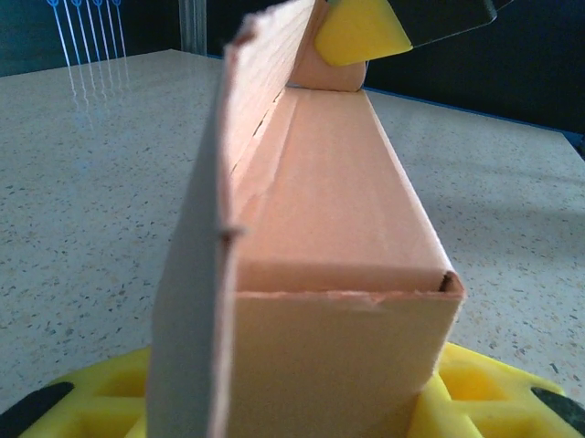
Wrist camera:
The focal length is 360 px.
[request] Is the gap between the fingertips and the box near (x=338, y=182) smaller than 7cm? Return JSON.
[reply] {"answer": true}
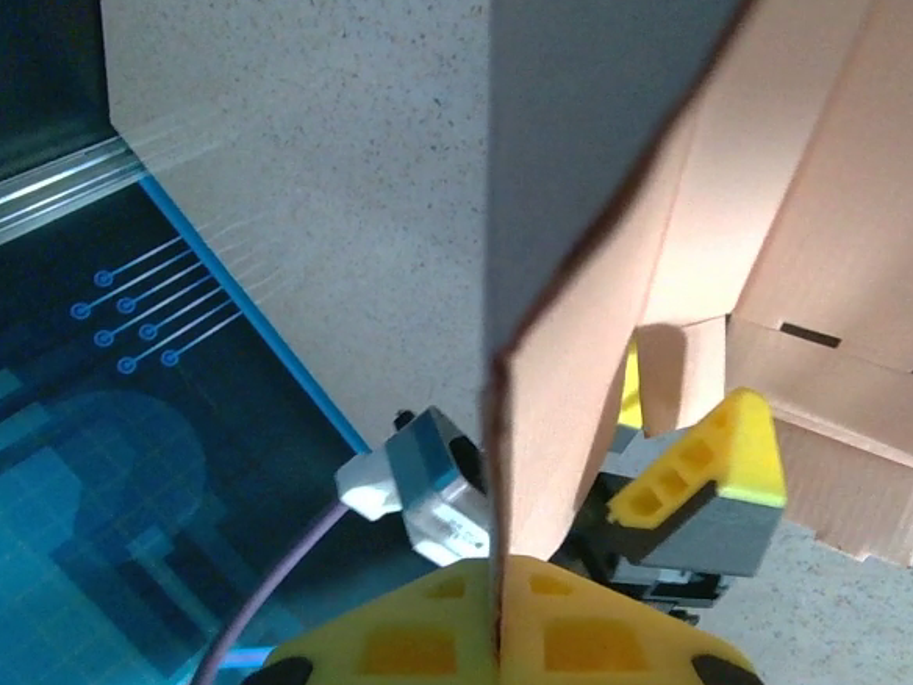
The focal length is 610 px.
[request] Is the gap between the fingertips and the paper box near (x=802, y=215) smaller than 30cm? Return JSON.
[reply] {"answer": true}
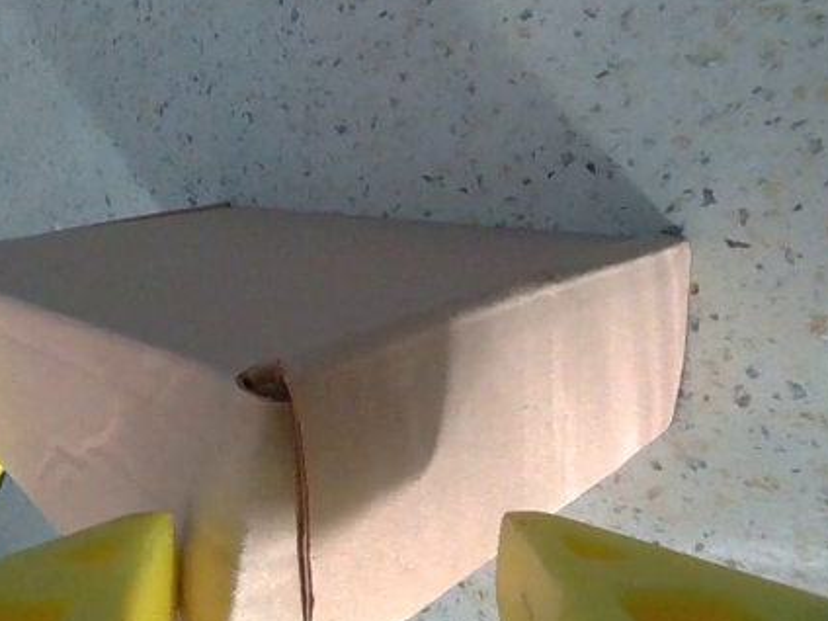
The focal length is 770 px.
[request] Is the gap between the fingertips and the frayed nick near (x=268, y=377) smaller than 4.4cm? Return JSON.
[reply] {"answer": true}
